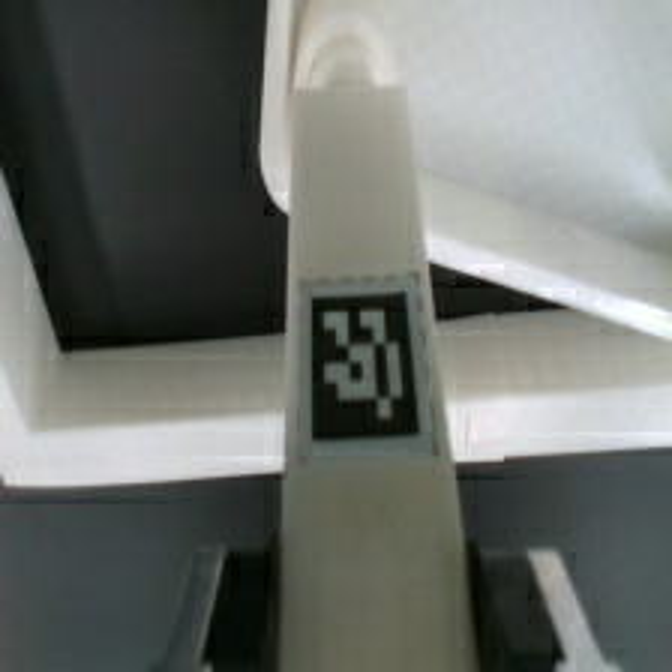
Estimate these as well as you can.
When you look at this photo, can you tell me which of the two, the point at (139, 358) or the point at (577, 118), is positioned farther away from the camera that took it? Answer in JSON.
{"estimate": "point at (139, 358)"}
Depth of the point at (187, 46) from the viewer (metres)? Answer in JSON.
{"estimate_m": 0.172}
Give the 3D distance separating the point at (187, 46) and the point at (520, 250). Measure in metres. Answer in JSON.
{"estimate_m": 0.129}
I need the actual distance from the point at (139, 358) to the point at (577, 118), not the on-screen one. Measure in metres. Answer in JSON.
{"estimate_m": 0.193}
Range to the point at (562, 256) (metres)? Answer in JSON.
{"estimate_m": 0.180}
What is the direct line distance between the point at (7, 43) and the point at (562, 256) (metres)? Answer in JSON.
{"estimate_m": 0.211}
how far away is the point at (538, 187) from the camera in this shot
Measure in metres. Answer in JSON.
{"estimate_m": 0.187}
